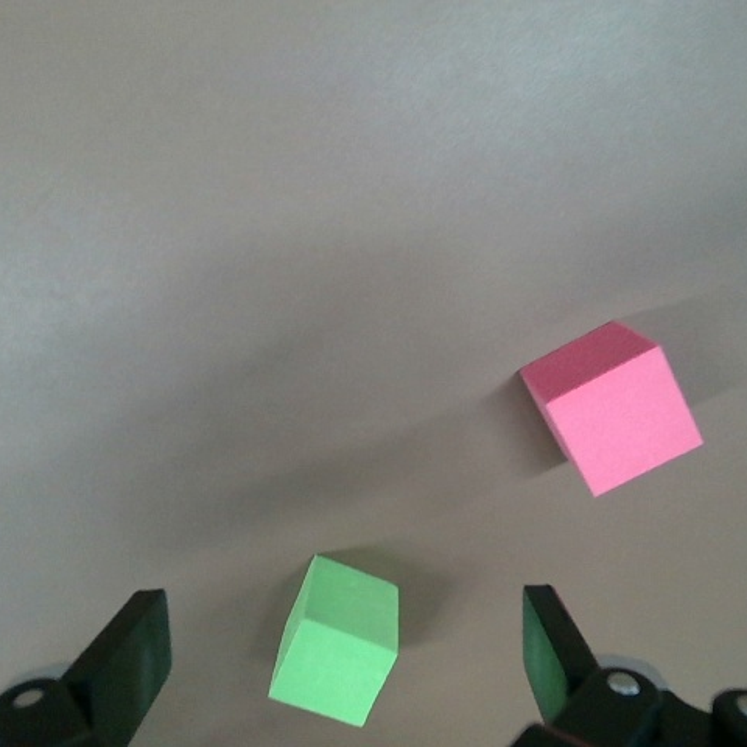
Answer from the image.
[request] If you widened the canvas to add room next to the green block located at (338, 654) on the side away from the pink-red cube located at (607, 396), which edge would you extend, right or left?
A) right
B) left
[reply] B) left
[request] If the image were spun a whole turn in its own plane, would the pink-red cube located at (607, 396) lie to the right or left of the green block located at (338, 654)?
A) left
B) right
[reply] B) right
